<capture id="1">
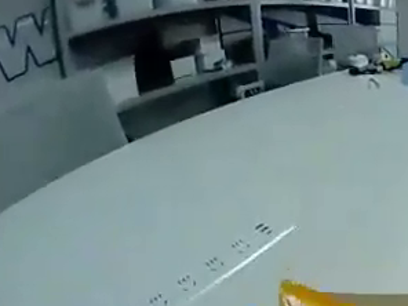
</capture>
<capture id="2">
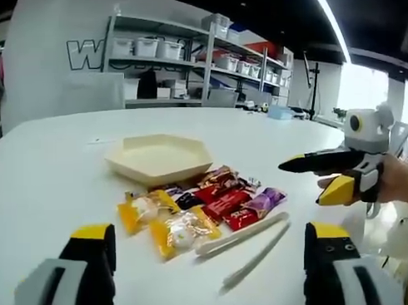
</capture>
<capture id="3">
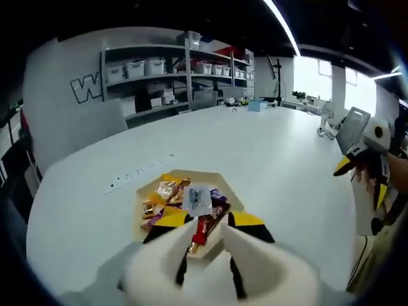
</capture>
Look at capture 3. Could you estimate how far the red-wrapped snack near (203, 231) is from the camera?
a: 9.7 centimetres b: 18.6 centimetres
b: 18.6 centimetres
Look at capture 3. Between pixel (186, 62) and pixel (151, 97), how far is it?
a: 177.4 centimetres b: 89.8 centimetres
b: 89.8 centimetres
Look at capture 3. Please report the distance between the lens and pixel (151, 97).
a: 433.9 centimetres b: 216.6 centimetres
b: 216.6 centimetres
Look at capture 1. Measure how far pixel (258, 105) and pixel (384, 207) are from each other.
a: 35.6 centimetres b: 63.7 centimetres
b: 63.7 centimetres
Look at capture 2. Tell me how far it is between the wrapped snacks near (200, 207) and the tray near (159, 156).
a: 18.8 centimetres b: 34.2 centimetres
a: 18.8 centimetres
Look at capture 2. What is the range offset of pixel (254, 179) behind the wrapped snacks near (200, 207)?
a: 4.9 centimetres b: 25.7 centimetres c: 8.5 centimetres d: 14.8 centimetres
c: 8.5 centimetres
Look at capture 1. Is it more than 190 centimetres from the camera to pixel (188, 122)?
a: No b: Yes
a: No
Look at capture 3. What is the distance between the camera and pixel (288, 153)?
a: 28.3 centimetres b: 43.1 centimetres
b: 43.1 centimetres
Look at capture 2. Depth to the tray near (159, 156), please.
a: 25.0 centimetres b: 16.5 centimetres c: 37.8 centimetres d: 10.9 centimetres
c: 37.8 centimetres
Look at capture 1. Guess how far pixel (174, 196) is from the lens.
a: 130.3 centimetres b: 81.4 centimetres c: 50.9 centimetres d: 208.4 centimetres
c: 50.9 centimetres
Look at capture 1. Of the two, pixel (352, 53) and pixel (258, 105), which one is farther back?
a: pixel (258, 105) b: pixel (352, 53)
b: pixel (352, 53)
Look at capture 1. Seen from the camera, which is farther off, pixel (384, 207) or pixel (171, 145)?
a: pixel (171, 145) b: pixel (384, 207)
a: pixel (171, 145)
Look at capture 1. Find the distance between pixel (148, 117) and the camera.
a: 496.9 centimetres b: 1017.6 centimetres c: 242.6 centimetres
c: 242.6 centimetres
